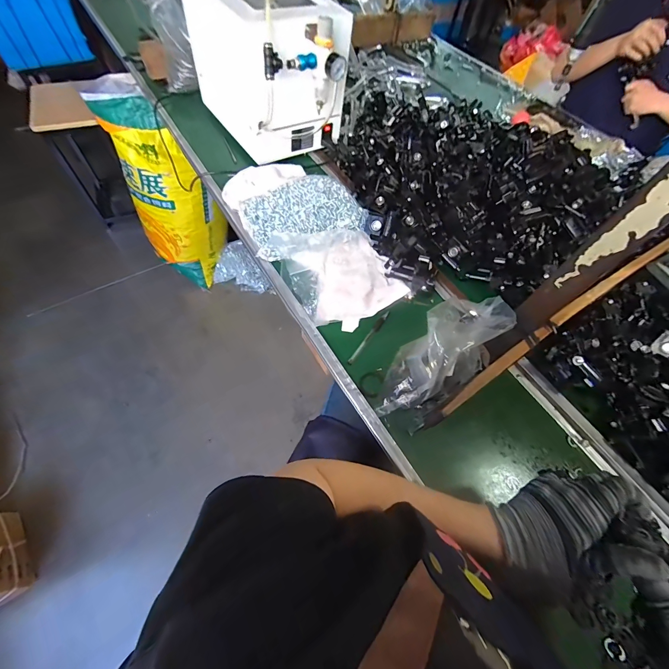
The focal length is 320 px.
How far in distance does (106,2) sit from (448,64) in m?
1.132

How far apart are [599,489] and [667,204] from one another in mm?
269

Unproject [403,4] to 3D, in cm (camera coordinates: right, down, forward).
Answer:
(23.6, -112.2, 108.9)

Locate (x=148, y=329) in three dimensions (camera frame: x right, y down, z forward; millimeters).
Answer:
(-783, -23, 1350)

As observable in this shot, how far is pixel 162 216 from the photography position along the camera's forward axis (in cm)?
117.3

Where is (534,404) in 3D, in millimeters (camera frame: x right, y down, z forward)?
(320, 112, 513)

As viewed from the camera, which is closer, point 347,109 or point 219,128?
point 219,128

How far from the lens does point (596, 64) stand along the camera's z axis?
0.861 m

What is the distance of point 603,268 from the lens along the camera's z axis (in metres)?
0.363

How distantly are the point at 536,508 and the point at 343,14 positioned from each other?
80.8 cm

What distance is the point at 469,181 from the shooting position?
0.696 meters

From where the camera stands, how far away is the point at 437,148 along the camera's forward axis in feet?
2.501

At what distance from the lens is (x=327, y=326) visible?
21.94 inches

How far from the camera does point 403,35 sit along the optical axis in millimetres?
1142

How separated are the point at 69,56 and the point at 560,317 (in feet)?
6.208

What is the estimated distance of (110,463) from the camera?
1.108 m

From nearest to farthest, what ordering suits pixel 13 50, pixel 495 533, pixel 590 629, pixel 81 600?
pixel 495 533
pixel 590 629
pixel 81 600
pixel 13 50

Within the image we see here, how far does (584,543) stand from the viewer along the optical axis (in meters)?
0.279

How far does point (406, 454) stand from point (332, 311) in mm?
265

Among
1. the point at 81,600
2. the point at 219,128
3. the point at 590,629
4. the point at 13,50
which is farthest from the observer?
the point at 13,50

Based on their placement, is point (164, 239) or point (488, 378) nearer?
point (488, 378)

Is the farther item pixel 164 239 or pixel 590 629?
pixel 164 239

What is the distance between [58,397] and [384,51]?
1.676 meters
